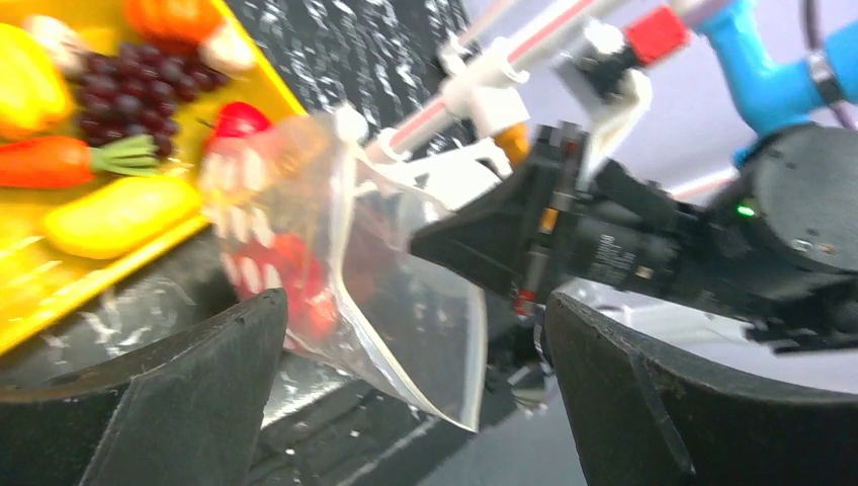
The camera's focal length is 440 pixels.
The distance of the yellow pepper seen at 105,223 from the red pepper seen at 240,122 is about 6 inches.
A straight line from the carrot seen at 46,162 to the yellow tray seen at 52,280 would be 4 inches long.
